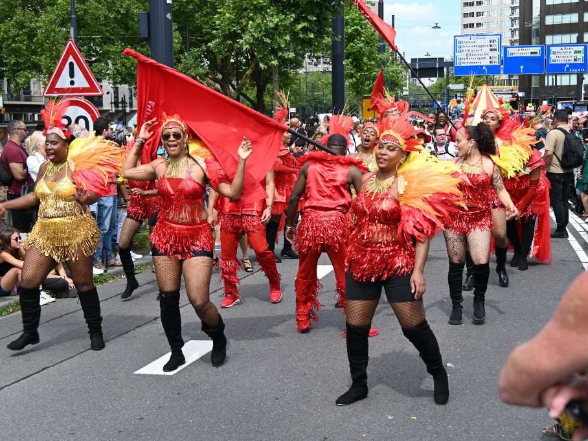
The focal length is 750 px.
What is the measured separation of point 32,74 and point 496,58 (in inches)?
1003

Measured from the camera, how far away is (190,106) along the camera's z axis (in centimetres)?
654

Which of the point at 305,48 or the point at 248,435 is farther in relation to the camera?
the point at 305,48

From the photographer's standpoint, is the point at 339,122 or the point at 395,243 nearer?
the point at 395,243

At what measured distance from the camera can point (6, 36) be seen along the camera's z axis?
3347cm

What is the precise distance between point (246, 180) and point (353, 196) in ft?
7.93

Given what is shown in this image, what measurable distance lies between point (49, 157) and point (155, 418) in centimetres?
277

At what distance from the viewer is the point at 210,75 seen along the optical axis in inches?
1679

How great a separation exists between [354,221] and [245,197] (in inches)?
48.5

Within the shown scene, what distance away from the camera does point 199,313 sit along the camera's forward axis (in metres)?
6.06

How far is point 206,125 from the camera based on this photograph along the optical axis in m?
6.53

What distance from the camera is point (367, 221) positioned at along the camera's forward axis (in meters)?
5.36

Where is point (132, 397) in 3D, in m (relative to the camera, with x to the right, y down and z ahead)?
(-1.18, 1.29, 5.50)

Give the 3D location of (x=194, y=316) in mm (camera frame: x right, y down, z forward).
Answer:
(-1065, 1027, 8071)

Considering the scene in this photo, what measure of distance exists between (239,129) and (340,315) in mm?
2492

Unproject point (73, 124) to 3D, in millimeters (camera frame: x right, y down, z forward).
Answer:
(-2748, -1194, 9367)

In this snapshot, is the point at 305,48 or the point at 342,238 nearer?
the point at 342,238

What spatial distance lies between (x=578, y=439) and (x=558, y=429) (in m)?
2.73

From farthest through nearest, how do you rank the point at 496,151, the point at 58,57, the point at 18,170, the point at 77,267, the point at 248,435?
the point at 58,57, the point at 18,170, the point at 496,151, the point at 77,267, the point at 248,435

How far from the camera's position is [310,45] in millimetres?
17382

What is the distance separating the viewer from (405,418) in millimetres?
4976

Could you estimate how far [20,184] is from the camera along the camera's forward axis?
1028 centimetres

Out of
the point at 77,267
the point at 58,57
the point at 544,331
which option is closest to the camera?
the point at 544,331
